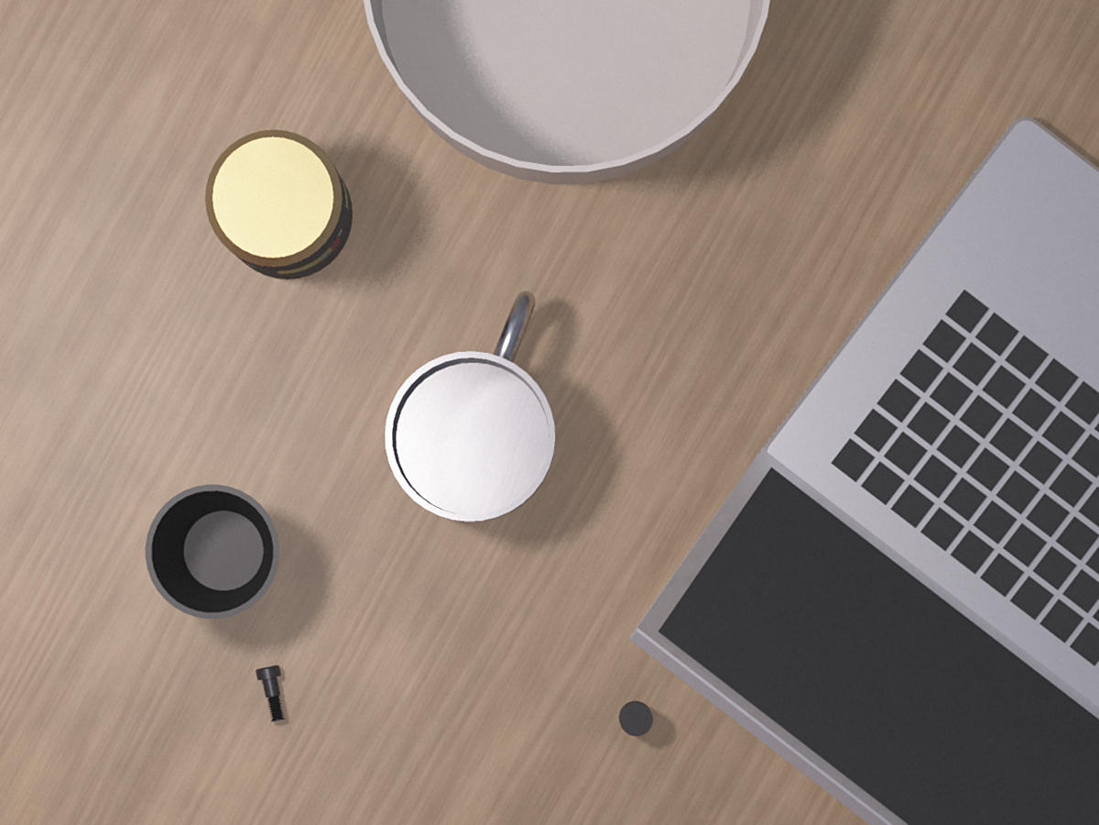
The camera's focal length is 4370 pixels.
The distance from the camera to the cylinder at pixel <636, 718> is two hundred twenty centimetres.
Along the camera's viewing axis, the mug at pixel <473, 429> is two hundred twenty-two centimetres out.
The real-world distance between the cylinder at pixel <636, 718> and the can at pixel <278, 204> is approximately thirty-two centimetres.
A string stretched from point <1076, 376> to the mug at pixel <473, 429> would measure thirty-one centimetres.
